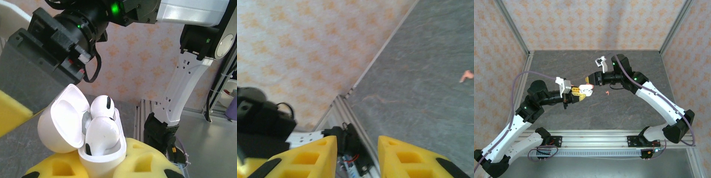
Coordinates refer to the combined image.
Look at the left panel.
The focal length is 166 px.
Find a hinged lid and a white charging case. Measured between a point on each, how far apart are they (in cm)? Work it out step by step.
Hinged lid: pixel (61, 123), depth ≈ 7.5 cm
White charging case: pixel (101, 158), depth ≈ 7.1 cm
Offset in the image plane ≈ 2.3 cm
Depth offset = 7.5 − 7.1 = 0.4 cm
Total distance = √(offset in the image plane² + depth offset²) = √(2.3² + 0.4²) = 2.3 cm
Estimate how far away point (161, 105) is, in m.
0.453
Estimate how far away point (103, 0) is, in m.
0.211
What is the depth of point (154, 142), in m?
0.494
